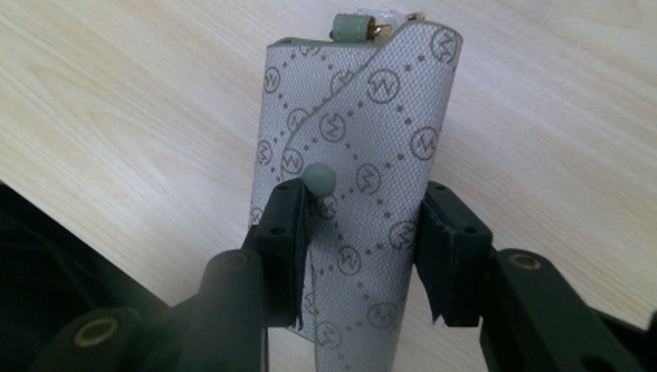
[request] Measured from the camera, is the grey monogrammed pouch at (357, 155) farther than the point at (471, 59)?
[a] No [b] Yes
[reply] a
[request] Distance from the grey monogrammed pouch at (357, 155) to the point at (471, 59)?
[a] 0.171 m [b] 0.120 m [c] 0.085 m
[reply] c
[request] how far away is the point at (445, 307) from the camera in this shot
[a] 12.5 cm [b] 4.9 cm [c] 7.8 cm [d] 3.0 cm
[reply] c
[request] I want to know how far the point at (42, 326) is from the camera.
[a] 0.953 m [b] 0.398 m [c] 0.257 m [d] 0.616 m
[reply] c
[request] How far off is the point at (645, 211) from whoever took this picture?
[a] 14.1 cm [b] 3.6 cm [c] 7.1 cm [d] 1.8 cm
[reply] a
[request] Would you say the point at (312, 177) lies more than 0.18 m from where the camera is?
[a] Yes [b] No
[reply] b
